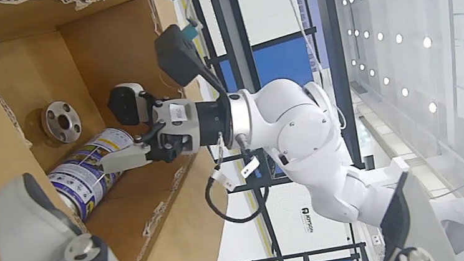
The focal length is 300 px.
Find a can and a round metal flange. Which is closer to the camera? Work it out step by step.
Can: pixel (80, 179), depth ≈ 34.1 cm
Round metal flange: pixel (61, 123), depth ≈ 38.4 cm
Depths: 34.1 < 38.4
Closer to the camera: can
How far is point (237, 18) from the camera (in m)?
1.200
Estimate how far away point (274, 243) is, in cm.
386.4
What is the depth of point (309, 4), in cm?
284.1
